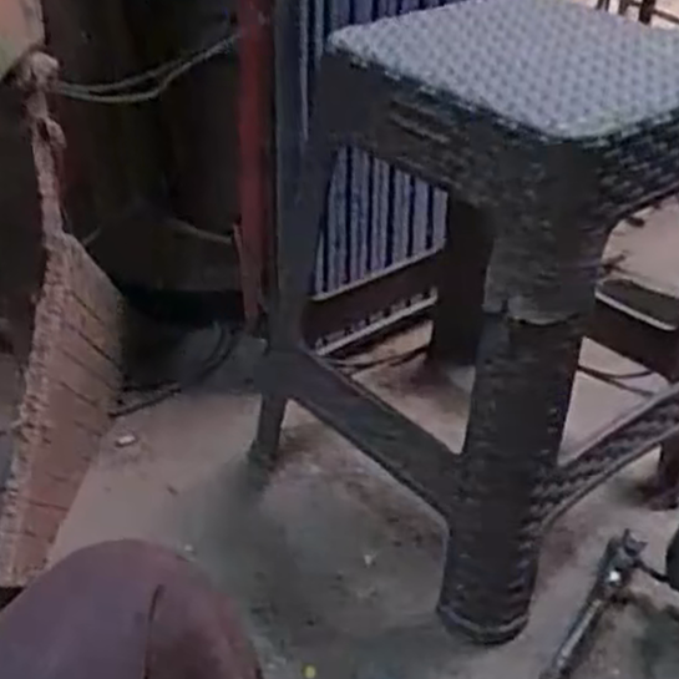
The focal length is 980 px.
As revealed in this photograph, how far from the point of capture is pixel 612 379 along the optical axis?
1318 mm

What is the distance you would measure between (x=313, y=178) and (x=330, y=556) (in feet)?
1.614

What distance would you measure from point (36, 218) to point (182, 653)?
65.6 cm

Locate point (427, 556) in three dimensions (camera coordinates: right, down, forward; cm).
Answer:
(9.4, 23.0, 104.0)

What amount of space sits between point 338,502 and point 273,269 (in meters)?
0.386

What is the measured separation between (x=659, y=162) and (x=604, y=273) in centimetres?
75.1

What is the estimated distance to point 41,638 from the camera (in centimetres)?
47.0

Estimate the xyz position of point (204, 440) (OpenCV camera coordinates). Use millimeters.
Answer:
(-165, 124, 1198)

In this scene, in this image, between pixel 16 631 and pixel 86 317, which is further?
pixel 86 317

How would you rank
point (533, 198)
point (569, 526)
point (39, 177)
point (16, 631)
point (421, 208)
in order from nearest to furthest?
point (16, 631), point (533, 198), point (39, 177), point (569, 526), point (421, 208)

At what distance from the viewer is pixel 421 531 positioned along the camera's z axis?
1.066 m

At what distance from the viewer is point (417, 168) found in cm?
83.2

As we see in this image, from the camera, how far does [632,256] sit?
1549 millimetres

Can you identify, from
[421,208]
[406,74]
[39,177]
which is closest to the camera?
[406,74]

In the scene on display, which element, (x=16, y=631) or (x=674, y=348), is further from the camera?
(x=674, y=348)

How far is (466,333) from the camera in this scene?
142.9 centimetres

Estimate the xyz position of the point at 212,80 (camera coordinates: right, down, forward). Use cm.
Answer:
(-16.3, -33.2, 126.6)

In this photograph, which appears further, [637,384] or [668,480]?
[637,384]

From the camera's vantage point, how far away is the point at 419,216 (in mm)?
1249

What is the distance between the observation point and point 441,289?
1.313 meters

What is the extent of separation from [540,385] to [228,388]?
1.868 feet

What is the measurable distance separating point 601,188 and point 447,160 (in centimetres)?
12.8

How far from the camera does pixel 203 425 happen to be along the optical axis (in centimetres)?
122.2
